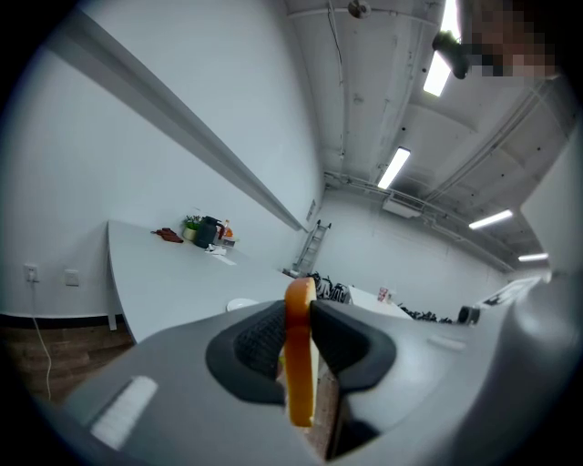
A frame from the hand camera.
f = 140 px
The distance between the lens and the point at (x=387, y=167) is 1.99m.
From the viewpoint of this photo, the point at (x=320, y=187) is 3.41m away.
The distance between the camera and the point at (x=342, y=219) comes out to 3.78m.
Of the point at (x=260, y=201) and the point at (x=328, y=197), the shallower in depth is the point at (x=260, y=201).
